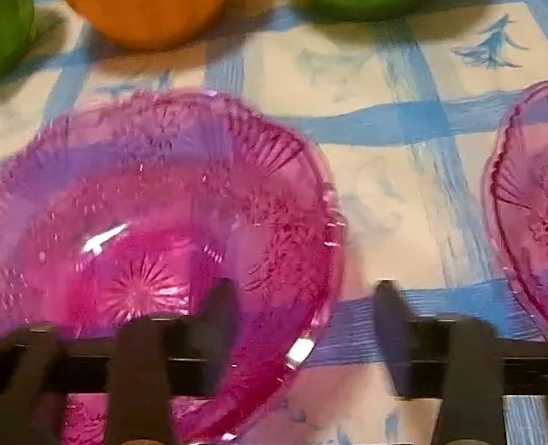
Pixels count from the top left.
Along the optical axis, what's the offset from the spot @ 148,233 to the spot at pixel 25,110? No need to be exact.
around 87 mm
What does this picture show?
Dark gripper fingers are in front of a see-through pink dish on a patterned cloth, with part of another pink dish at the right and orange and green objects at the top.
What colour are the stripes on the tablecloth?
The stripes on the tablecloth are blue.
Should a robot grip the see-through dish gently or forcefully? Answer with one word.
Gently
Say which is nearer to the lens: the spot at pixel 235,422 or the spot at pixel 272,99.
the spot at pixel 235,422
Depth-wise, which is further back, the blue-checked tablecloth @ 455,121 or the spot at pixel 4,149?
the spot at pixel 4,149
